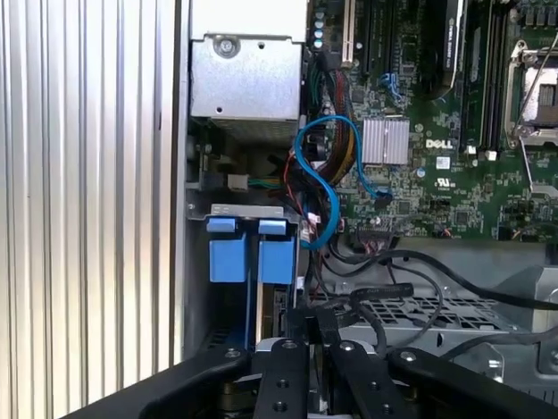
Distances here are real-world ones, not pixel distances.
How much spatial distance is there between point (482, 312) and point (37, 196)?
462 millimetres

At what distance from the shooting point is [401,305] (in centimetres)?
32.5

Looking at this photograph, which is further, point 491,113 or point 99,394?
point 99,394

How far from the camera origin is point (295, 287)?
22.5 cm

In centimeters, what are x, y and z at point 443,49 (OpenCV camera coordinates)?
(12.7, -12.4, 27.0)

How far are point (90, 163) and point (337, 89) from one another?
0.878ft

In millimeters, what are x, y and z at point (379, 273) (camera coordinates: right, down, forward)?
(103, 66, 359)

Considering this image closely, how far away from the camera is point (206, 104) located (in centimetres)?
20.3

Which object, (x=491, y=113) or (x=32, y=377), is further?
(x=32, y=377)

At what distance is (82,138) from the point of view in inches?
14.63

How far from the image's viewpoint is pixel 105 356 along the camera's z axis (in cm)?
39.1

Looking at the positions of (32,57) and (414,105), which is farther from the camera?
(32,57)

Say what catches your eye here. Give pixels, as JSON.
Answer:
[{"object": "blue cable", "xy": [322, 178]}]

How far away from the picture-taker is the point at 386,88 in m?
0.337

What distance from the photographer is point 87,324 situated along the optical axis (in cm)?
38.9

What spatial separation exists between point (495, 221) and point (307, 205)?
198mm

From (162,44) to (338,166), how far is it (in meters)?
0.231

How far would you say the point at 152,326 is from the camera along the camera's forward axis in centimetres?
38.7
